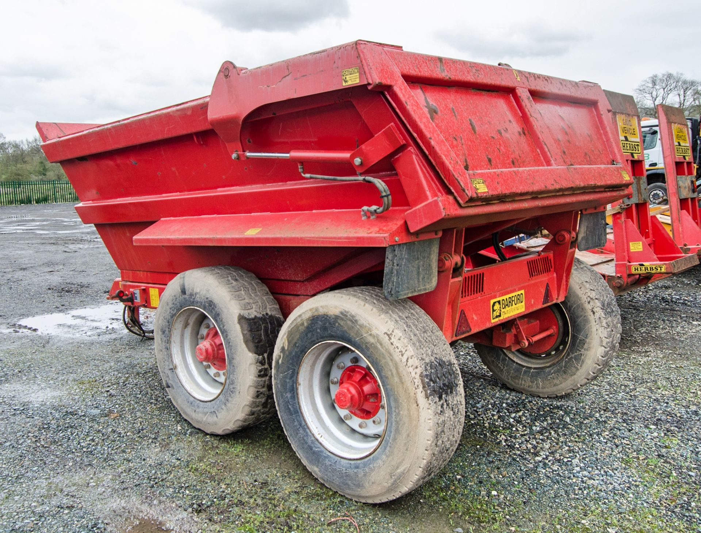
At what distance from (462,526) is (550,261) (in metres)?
1.69

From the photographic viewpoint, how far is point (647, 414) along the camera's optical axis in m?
3.57

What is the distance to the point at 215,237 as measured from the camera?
3.09 meters

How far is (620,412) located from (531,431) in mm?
681

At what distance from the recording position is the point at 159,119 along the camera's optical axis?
3533 millimetres

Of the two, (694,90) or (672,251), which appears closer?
(672,251)

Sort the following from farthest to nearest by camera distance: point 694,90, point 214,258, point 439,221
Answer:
point 694,90 > point 214,258 > point 439,221

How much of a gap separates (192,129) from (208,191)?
1.21 ft

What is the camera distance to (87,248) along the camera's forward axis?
11.9 m

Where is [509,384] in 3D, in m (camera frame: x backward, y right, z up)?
(-3.93, 1.07, -0.80)

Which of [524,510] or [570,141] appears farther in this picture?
[570,141]

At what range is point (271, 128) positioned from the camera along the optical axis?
296 centimetres

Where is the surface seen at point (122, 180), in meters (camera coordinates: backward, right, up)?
(-4.06, -1.59, 0.60)

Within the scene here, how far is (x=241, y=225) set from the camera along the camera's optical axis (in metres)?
3.11

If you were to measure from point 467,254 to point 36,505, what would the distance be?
257 centimetres

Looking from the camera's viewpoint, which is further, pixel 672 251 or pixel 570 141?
pixel 672 251

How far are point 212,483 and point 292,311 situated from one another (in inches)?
37.8

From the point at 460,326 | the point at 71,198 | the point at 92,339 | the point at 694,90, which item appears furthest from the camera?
the point at 694,90

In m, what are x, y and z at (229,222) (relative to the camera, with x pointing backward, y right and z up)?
(-3.22, -0.67, 0.24)

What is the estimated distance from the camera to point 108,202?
4188 mm

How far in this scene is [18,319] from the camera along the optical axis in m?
6.25

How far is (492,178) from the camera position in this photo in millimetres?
2535

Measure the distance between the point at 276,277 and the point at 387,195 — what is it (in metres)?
1.11
